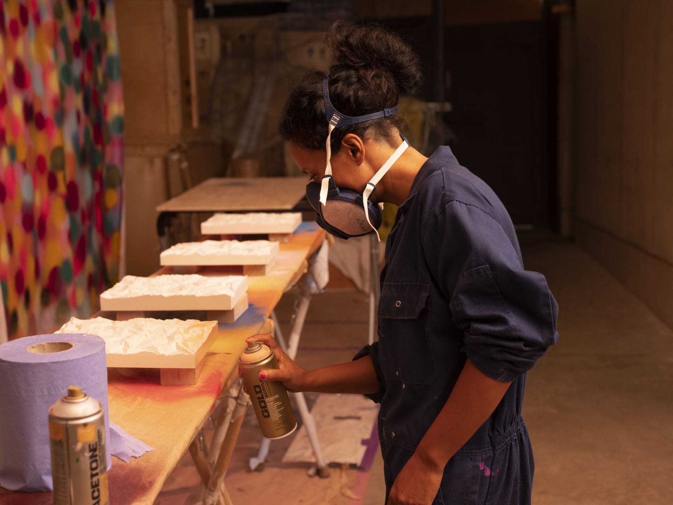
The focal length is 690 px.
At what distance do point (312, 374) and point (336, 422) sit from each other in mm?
1848

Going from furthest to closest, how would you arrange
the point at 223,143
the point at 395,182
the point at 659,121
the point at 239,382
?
the point at 223,143 > the point at 659,121 > the point at 239,382 > the point at 395,182

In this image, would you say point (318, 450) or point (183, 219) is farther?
point (183, 219)

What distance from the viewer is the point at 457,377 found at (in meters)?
1.19

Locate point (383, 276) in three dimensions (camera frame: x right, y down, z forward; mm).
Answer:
(89, 46, 1300)

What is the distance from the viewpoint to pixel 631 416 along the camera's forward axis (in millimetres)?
3186

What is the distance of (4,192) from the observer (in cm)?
284

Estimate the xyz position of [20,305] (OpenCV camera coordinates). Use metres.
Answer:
(-1.37, 0.23, 2.98)

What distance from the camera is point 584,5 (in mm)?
6664

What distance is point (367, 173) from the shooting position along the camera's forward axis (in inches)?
50.6

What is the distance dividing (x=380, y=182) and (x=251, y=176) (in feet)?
13.8

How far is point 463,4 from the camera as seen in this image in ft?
24.6

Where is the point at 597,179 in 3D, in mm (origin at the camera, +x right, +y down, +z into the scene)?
(2398, -672, 6340)

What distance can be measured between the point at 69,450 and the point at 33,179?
258cm

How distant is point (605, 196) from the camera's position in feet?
19.8

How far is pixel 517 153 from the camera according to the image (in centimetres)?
779

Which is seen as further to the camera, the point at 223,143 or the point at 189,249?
the point at 223,143

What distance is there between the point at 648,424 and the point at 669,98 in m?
2.21

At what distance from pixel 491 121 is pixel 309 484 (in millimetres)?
5864

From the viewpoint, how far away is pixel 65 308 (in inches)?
132

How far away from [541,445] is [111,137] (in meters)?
2.61

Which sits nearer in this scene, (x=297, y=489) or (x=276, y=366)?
(x=276, y=366)

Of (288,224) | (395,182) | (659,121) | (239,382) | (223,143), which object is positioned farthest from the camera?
(223,143)
